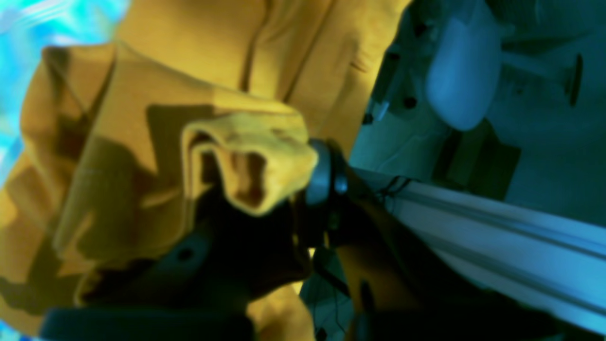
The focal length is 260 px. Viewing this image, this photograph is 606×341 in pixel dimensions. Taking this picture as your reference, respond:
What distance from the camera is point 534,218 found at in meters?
0.171

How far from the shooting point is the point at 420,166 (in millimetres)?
1749

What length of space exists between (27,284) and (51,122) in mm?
67

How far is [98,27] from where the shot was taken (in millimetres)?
112

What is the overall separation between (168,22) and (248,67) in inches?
1.69

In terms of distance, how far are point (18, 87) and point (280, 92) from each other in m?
0.116

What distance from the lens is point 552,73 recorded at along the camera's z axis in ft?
3.492

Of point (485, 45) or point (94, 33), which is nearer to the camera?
point (94, 33)

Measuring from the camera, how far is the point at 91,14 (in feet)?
0.358

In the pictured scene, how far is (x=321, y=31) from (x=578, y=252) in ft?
0.687

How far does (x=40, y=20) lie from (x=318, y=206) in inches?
5.27

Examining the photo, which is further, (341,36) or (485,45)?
(485,45)

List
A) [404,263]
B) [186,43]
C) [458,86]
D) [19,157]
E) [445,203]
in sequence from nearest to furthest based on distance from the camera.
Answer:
1. [404,263]
2. [19,157]
3. [186,43]
4. [445,203]
5. [458,86]

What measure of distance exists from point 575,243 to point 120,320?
0.224 meters

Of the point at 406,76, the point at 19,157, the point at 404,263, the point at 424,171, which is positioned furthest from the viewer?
the point at 424,171

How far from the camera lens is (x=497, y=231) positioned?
181mm

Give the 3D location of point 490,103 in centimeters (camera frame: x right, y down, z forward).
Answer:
(81.4, -31.2, 113.7)

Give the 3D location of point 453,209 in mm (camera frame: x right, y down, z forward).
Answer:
(117, 29, 206)

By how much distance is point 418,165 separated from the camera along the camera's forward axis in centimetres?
173.9

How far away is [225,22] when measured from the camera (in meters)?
0.138

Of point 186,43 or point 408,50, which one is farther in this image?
point 408,50

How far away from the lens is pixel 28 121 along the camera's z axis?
98 mm

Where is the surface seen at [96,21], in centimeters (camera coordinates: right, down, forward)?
(-9.2, -6.6, 11.1)
